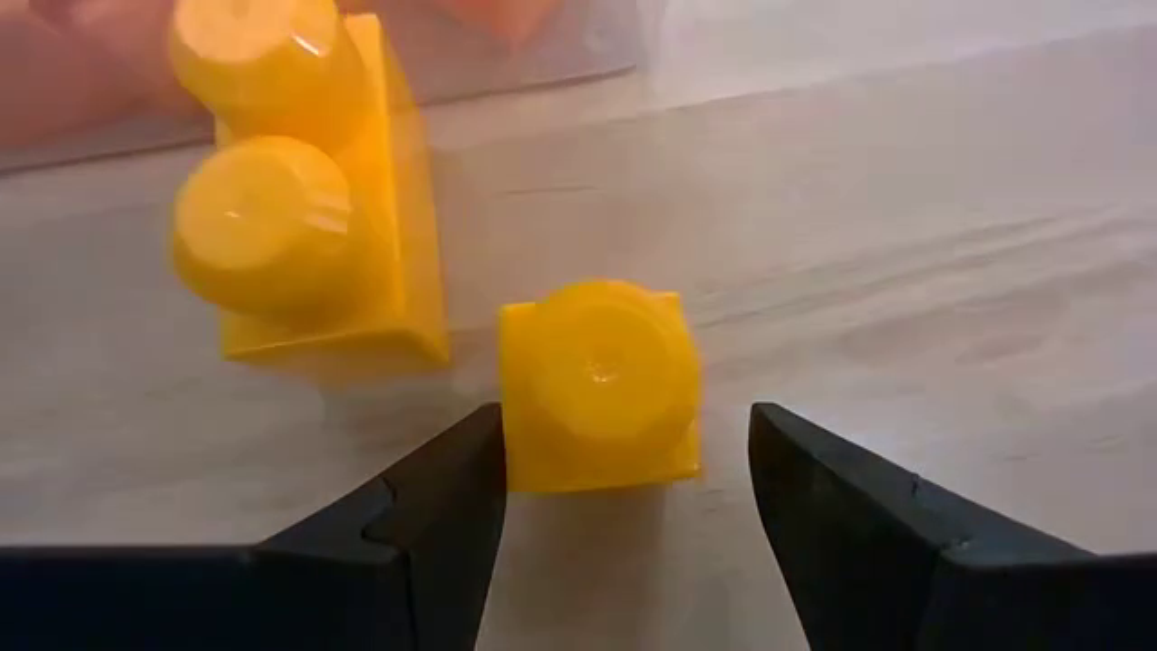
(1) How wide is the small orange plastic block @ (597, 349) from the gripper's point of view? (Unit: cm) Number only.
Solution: 3.1
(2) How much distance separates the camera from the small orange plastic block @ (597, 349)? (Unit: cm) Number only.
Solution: 8.8
